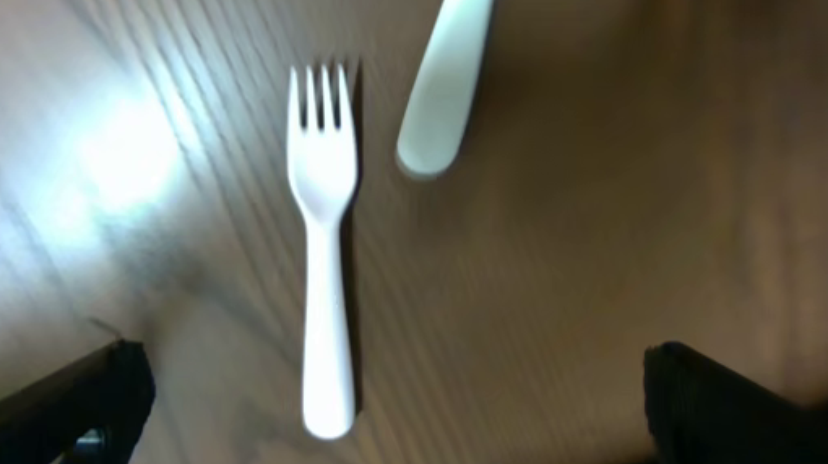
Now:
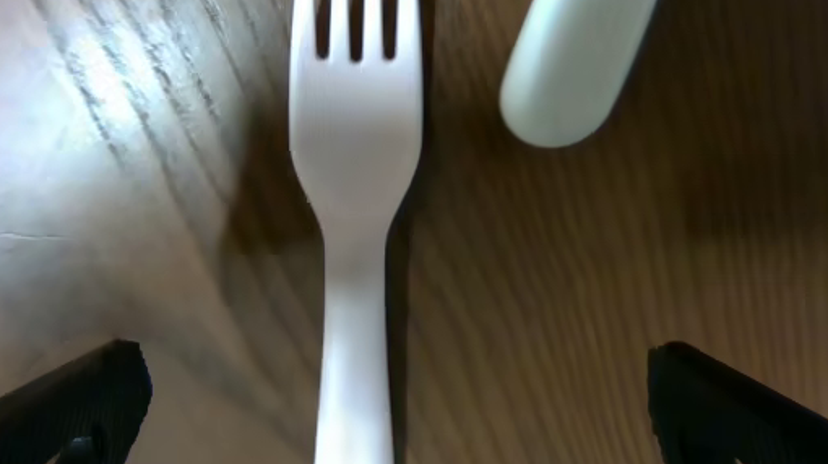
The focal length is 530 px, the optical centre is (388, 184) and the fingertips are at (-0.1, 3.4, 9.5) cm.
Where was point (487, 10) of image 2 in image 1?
[392, 108]
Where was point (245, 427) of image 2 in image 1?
[262, 352]
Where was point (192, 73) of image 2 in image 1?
[236, 135]
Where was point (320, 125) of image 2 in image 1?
[303, 164]
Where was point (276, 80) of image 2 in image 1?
[281, 141]
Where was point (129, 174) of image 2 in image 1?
[201, 190]
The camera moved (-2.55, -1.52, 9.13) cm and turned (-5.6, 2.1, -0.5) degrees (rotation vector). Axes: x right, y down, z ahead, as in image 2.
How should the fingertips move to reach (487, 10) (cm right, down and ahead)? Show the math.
Match in image 1: (392, 108)
Lens distortion: small
With the camera's turn undone = (392, 108) rotated by (5.6, -2.1, 0.5) degrees = (373, 54)
Disparity in x = 373 - 487 = -114 px
Pixels from centre = 373 - 388 = -15 px
Depth = (focal length * move right - pixels from centre * move ahead) / disparity = (530 * (-2.55) - (-15) * 9.13) / (-114) = (-1351.5 - (-136.95)) / (-114) = -1214.55 / (-114) = 10.7 cm
Right of the camera = (x - centre x) * depth / focal length = (487 - 388) * 10.7 / 530 = 2.0 cm
Down from the camera = (y - centre y) * depth / focal length = (10 - 184) * 10.7 / 530 = -3.5 cm
Offset = (right, down, depth) - fingertips = (2.0, -3.5, 10.7) - (-0.1, 3.4, 9.5) = (2.1, -6.9, 1.2) cm
Would the fingertips close on that exact spot? no
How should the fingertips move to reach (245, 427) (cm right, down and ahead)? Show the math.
Match in image 1: (262, 352)
Lens distortion: small
With the camera's turn undone = (262, 352) rotated by (5.6, -2.1, 0.5) degrees = (244, 297)
Disparity in y = 297 - 427 = -130 px
Pixels from centre = 297 - 184 = 113 px
Depth = (focal length * move down - pixels from centre * move ahead) / disparity = (530 * (-1.52) - 113 * 9.13) / (-130) = (-805.6 - 1031.69) / (-130) = -1837.29 / (-130) = 14.1 cm
Right of the camera = (x - centre x) * depth / focal length = (245 - 388) * 14.1 / 530 = -3.8 cm
Down from the camera = (y - centre y) * depth / focal length = (427 - 184) * 14.1 / 530 = 6.5 cm
Offset = (right, down, depth) - fingertips = (-3.8, 6.5, 14.1) - (-0.1, 3.4, 9.5) = (-3.7, 3.1, 4.6) cm
Would the fingertips close on that exact spot? no
